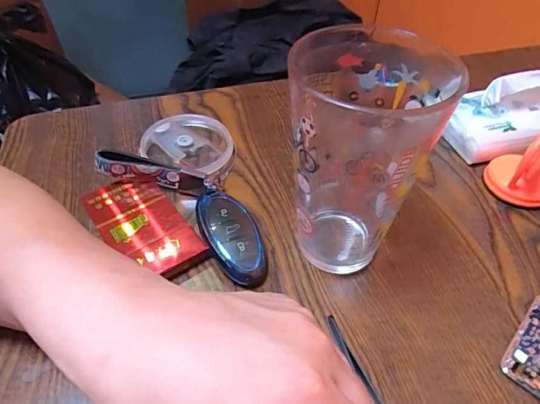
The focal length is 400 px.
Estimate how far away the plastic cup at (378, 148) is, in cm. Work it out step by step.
Endpoints: (357, 23), (357, 272)
Physical size ≈ 15.8 cm
Apparent size = 272 − 23 = 249 px
Distance = focal length × physical size / apparent size = 400 × 15.8 / 249 = 25.4 cm
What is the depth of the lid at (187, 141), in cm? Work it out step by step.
Endpoints: (146, 129), (234, 153)
Physical size ≈ 8.1 cm
Apparent size = √((234 − 146)² + (153 − 129)²) = 91 px
Distance = focal length × physical size / apparent size = 400 × 8.1 / 91 = 35.6 cm
